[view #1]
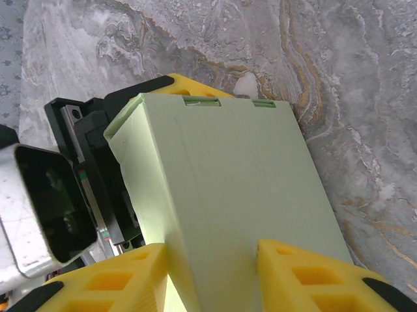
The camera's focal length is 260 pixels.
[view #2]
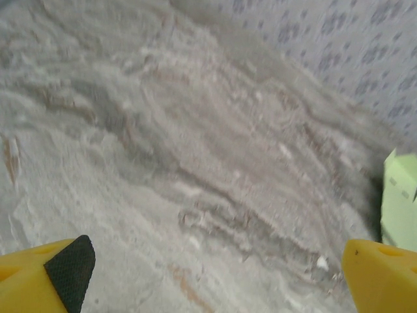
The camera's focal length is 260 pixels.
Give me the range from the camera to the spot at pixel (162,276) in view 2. 269 mm
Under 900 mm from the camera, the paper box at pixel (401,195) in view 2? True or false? true
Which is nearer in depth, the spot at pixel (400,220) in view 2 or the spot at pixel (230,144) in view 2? the spot at pixel (230,144) in view 2
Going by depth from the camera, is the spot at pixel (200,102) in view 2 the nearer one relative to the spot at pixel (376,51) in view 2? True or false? true
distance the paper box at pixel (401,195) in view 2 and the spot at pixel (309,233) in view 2 286 mm
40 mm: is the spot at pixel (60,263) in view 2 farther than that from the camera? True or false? true
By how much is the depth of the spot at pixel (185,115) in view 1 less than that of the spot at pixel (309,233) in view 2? 284 mm
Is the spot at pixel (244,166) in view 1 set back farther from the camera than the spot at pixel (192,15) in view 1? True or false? false
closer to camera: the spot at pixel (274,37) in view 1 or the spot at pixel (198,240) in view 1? the spot at pixel (198,240) in view 1
